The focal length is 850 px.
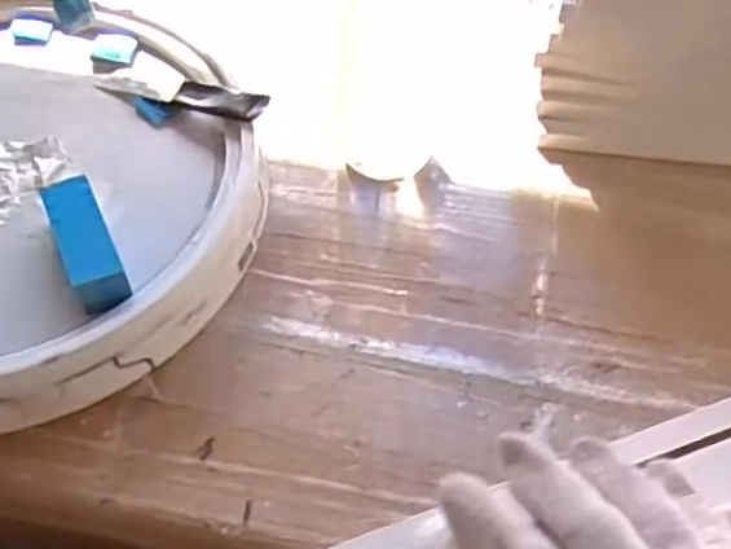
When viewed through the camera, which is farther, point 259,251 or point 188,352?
point 259,251

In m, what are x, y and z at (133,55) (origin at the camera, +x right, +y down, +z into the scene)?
(-0.143, -0.136, 0.521)

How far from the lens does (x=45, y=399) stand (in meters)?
0.378

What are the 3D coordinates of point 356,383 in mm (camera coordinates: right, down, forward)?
(-4, 52, 406)

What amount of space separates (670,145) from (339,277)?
0.700 feet

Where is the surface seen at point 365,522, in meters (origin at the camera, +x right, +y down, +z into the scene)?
(0.000, 0.106, 0.363)

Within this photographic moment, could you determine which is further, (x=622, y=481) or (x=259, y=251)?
(x=259, y=251)

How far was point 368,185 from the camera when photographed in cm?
49.3

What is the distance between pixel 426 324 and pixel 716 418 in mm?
141

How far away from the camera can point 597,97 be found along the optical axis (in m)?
0.494

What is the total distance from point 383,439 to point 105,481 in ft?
0.409

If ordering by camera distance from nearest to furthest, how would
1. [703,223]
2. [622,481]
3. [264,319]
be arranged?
[622,481] < [264,319] < [703,223]

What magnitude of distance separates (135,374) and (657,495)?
0.236 m

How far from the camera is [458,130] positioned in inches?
20.16

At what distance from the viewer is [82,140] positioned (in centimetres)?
47.4

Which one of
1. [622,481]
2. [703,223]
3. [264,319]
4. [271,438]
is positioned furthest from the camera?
[703,223]

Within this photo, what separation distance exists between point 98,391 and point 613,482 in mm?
230

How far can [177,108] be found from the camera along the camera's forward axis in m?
0.491

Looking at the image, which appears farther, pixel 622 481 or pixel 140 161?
pixel 140 161

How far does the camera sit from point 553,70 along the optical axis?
1.629ft

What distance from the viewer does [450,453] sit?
0.384 meters

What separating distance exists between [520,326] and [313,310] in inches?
4.16

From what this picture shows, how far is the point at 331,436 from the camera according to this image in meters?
0.387
